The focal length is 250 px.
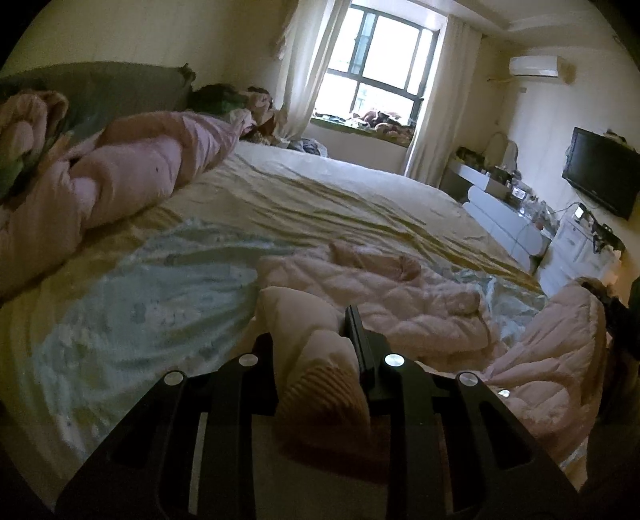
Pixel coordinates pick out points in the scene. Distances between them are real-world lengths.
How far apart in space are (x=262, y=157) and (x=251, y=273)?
1.053 meters

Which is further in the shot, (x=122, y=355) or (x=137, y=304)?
(x=137, y=304)

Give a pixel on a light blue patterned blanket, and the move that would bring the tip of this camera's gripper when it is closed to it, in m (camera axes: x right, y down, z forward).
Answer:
(140, 300), offset (-0.336, 0.051, 0.239)

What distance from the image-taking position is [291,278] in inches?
16.46

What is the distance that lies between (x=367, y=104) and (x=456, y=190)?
5.487 feet

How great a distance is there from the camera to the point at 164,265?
46.1 centimetres

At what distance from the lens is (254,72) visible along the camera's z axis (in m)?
2.127

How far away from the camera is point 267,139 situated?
2.112m

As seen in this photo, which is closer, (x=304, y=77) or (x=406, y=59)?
(x=304, y=77)

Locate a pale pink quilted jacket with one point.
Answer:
(384, 304)

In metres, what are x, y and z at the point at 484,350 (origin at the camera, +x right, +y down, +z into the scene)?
(0.337, 0.195, 0.393)

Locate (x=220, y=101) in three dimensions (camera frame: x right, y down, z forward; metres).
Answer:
(-0.750, -1.163, 1.500)

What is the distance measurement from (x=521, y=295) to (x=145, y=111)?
2.097 metres

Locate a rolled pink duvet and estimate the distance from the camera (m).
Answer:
(132, 172), 0.495 m

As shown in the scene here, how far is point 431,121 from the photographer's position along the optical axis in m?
2.292

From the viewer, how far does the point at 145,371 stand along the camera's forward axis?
25.5 cm

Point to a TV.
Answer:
(600, 176)

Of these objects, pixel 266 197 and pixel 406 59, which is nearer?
pixel 266 197

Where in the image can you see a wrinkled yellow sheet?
(320, 200)

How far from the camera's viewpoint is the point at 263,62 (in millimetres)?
2075

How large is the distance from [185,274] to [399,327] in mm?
424

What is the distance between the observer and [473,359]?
373 mm
